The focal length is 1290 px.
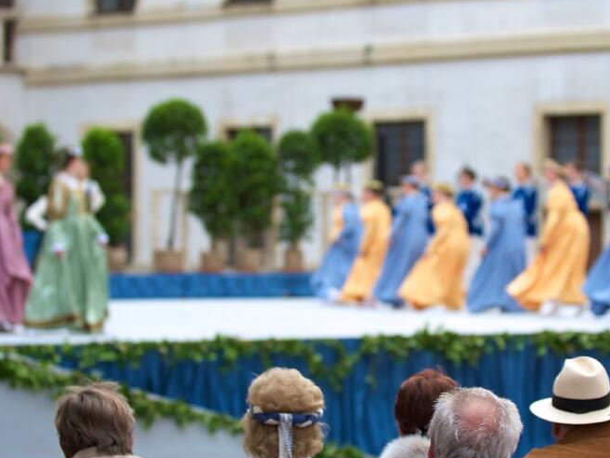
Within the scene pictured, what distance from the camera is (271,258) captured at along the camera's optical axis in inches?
815

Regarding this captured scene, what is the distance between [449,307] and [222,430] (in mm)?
7923

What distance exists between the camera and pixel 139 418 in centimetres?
832

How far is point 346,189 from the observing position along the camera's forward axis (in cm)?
1844

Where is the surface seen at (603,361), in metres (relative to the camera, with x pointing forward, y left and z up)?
(9.66, -2.27, -1.01)

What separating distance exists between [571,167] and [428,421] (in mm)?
11004

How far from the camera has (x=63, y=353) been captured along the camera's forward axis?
8796mm

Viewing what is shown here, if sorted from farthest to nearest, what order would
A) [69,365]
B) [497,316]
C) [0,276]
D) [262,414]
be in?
[497,316] → [0,276] → [69,365] → [262,414]

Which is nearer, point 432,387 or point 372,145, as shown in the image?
point 432,387

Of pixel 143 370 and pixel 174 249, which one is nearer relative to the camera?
pixel 143 370

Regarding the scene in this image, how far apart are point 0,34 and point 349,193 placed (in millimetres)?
9515

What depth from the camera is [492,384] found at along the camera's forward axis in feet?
31.9

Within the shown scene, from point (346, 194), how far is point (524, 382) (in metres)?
8.63

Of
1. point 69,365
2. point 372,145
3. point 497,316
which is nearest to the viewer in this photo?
point 69,365

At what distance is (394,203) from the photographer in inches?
688

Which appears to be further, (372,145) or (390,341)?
(372,145)

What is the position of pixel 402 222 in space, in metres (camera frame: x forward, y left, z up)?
(16.54, -1.25, 0.08)

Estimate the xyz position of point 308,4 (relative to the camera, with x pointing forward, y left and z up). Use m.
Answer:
(22.31, -0.07, 3.87)

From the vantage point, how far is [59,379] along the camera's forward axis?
8.28 metres

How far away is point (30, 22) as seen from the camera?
977 inches

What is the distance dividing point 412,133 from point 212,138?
3.70 meters

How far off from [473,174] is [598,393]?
493 inches

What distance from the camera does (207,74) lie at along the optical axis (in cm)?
2318
